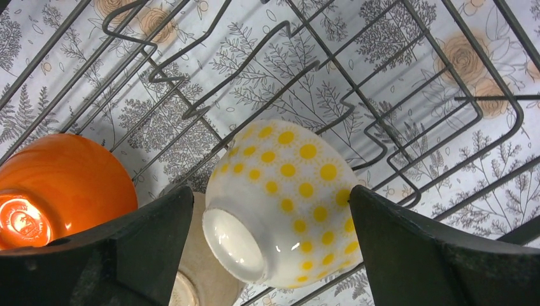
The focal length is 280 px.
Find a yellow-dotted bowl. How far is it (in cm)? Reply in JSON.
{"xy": [278, 227], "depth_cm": 13.8}
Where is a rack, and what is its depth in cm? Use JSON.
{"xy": [525, 233], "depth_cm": 24.4}
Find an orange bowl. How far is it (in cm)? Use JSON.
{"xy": [68, 188], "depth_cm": 20.6}
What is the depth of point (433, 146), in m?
0.224
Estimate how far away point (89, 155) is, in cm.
22.5
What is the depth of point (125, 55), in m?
0.243
